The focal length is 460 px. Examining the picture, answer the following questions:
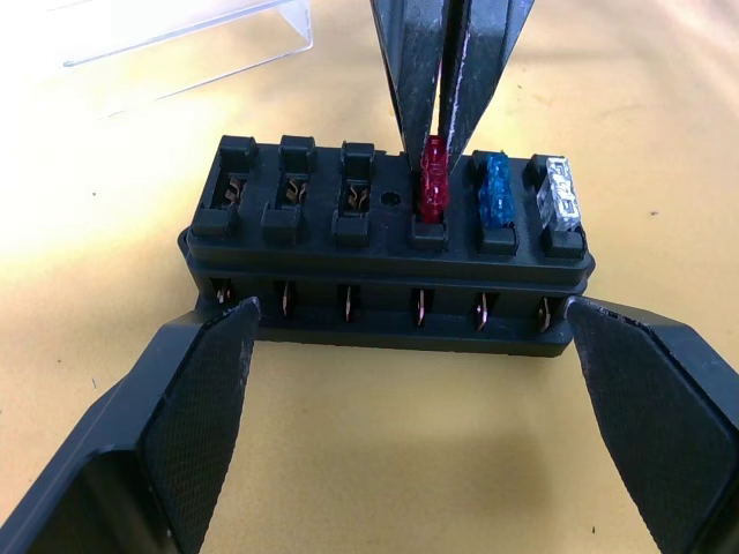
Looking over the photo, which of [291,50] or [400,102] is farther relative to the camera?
[291,50]

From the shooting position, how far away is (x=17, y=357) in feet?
0.38

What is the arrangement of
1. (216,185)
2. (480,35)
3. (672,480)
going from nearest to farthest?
(672,480)
(480,35)
(216,185)

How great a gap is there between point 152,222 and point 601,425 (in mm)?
131

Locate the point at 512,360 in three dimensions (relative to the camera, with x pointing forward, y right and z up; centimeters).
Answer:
(12.0, 3.8, -2.3)

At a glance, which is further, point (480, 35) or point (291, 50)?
point (291, 50)

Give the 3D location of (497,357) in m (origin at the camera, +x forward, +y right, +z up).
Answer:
(0.120, 0.034, -0.022)

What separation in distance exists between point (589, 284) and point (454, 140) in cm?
6.4

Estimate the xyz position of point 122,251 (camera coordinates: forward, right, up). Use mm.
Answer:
(134, -72, 7)

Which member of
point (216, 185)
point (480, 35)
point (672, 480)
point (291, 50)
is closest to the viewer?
point (672, 480)

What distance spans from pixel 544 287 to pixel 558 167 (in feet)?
0.10

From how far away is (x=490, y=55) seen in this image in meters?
0.09

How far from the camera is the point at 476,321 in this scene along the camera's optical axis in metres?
0.11

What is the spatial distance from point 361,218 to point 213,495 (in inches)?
2.39

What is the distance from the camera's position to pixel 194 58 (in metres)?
0.18

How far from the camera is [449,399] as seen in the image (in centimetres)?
11.4

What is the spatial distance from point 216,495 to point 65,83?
174 millimetres

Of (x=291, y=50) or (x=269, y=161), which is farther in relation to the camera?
(x=291, y=50)

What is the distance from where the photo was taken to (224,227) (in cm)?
10.1

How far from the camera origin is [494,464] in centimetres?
10.4

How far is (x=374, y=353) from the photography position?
0.12 m

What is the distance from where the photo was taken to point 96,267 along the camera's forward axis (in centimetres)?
13.1

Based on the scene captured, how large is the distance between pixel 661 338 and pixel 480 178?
0.06 meters
